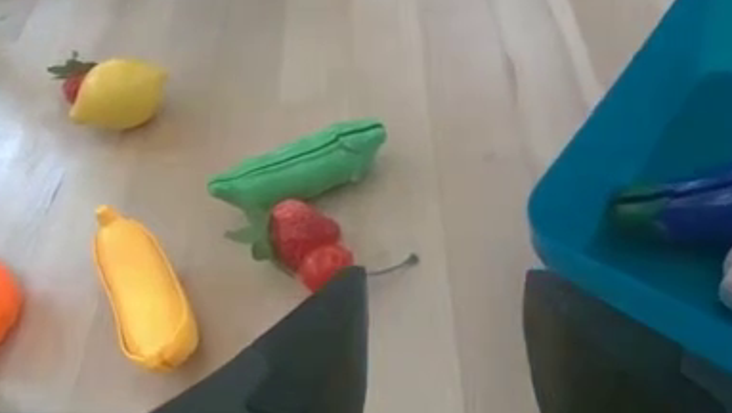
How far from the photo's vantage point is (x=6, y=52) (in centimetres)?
51.9

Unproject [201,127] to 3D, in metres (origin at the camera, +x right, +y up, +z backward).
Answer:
(-0.105, 0.051, -0.402)

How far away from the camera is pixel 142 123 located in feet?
1.37

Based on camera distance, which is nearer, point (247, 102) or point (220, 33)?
point (247, 102)

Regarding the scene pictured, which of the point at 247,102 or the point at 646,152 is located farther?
the point at 247,102

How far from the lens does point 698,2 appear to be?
0.940ft

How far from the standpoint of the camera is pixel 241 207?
326 millimetres

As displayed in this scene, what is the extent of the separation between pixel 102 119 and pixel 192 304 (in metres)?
0.15

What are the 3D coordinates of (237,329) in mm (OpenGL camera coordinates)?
(-62, -60, -305)

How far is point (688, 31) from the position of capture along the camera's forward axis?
0.29 metres

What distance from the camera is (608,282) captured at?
20.7 cm

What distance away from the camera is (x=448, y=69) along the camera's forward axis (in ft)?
1.23

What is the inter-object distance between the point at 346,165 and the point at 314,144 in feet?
0.07

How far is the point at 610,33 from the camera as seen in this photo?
36.0cm

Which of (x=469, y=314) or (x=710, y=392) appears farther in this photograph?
(x=469, y=314)

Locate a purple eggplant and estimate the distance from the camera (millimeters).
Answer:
[710,201], 250 millimeters

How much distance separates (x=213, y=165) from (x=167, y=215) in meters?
0.04

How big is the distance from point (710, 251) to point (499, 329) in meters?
0.10
